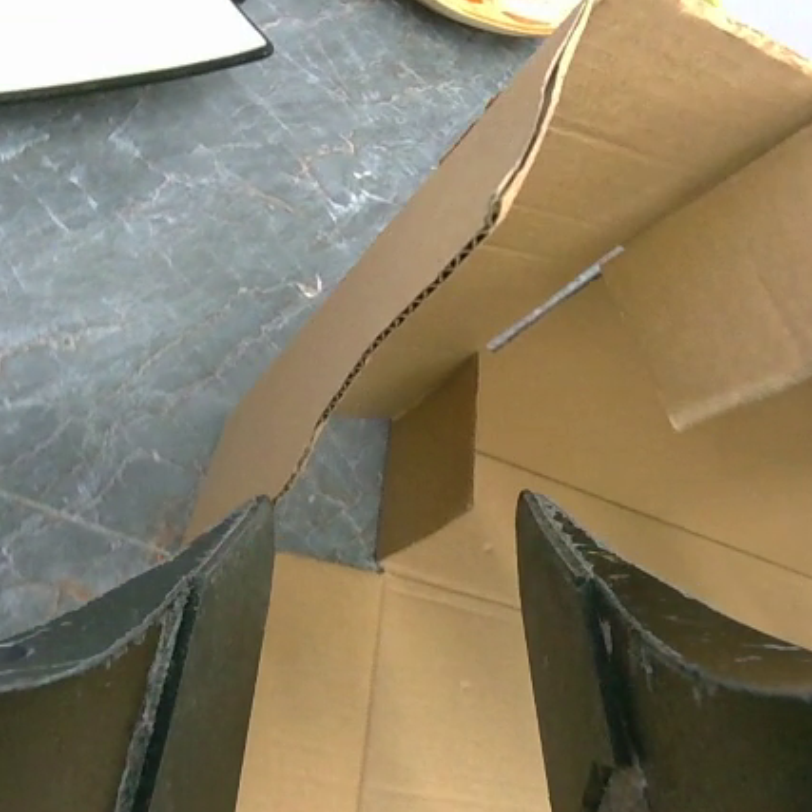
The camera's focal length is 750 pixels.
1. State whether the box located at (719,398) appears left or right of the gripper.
right
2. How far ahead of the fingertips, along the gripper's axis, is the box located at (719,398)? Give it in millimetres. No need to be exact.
25
